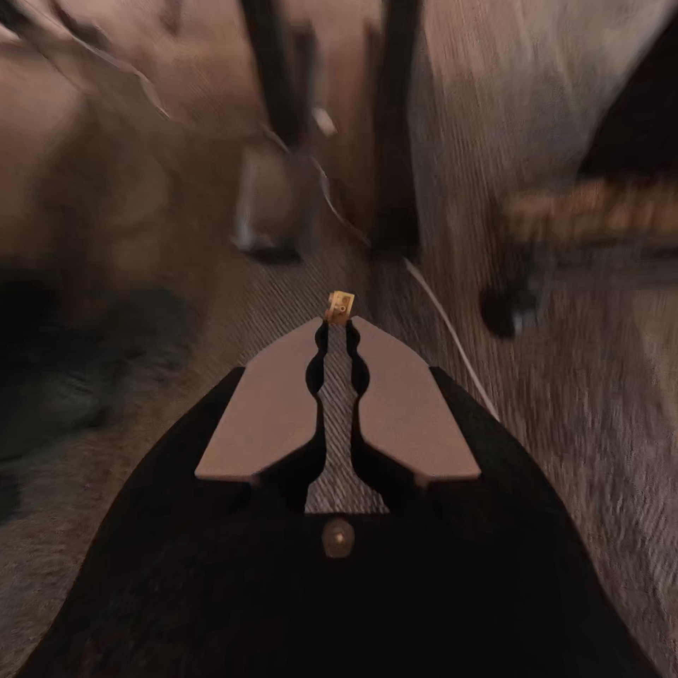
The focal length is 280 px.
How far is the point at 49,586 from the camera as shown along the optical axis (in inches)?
12.96

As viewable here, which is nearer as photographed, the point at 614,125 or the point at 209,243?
the point at 614,125

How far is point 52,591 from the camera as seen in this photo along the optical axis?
0.328m

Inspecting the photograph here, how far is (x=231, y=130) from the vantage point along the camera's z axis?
553 mm

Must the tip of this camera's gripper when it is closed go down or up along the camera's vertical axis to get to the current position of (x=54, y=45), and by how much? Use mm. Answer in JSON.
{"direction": "up", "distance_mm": 665}

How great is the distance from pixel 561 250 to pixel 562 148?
314mm

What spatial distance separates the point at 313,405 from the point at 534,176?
60.7cm

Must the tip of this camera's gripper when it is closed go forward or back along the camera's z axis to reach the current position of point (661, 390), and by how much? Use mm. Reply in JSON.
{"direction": "forward", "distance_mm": 229}

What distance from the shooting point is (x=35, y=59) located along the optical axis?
25.61 inches

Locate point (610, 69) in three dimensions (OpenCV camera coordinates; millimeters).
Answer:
(533, -531, 560)

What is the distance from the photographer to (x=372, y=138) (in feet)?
1.730

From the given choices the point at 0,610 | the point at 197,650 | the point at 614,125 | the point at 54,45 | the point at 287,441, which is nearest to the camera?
the point at 197,650

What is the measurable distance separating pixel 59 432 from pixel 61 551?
0.139m

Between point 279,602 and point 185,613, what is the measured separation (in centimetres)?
1.3

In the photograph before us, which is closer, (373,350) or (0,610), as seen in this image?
(373,350)

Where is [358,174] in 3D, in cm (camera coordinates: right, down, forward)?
(3.5, -29.0, 50.1)

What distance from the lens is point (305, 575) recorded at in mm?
45

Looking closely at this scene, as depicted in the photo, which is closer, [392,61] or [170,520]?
[170,520]

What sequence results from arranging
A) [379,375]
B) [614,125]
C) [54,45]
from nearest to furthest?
[379,375], [614,125], [54,45]

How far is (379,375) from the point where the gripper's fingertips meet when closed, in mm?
58

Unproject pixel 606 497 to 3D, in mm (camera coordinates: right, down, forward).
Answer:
(319, 189, 340)

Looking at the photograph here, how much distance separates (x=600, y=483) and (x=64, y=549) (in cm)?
65.1

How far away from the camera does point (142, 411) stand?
391 mm

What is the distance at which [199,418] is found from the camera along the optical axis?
0.077 metres

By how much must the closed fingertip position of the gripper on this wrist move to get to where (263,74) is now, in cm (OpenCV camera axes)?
(-11.3, -38.6, 28.0)

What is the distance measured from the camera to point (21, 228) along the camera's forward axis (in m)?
0.502

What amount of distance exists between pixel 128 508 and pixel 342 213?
0.488 meters
